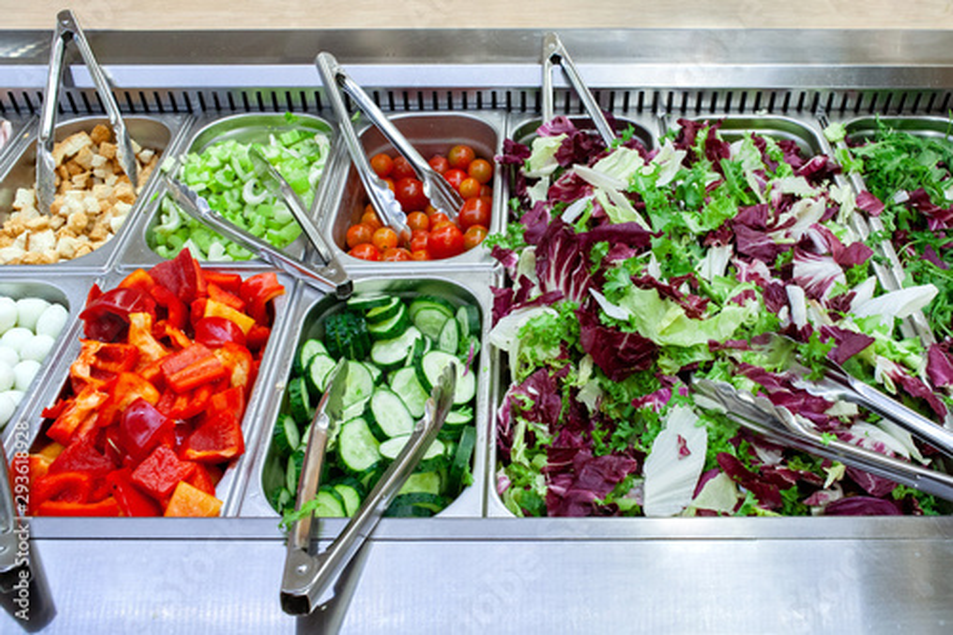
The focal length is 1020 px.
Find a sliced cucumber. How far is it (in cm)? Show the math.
Position in the image: (439, 367)
Opposite edges: (422, 359), (475, 393)
Size in the image = √((475 - 422)² + (393 - 359)²) = 63 px
True size ≈ 5.3 cm
Depth = focal length · true size / size in the image = 1020 · 5.3 / 63 = 85.8 cm
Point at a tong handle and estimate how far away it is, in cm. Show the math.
Position in the image: (576, 84)
Opposite edges: (544, 39), (608, 143)
Size in the image = √((608 - 544)² + (143 - 39)²) = 122 px
True size ≈ 12.3 cm
Depth = focal length · true size / size in the image = 1020 · 12.3 / 122 = 102.8 cm
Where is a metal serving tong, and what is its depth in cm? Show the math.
Position in the image: (372, 508)
Opposite edges: (283, 607), (448, 367)
Size in the image = √((448 - 283)² + (607 - 367)²) = 291 px
True size ≈ 18.3 cm
Depth = focal length · true size / size in the image = 1020 · 18.3 / 291 = 64.1 cm
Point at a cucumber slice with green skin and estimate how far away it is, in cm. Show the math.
Position in the image: (462, 460)
Opposite edges: (452, 494), (471, 428)
Size in the image = √((471 - 452)² + (494 - 428)²) = 69 px
True size ≈ 5.1 cm
Depth = focal length · true size / size in the image = 1020 · 5.1 / 69 = 75.4 cm
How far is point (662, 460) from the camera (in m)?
0.72
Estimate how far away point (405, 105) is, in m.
1.07
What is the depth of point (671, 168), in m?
0.89
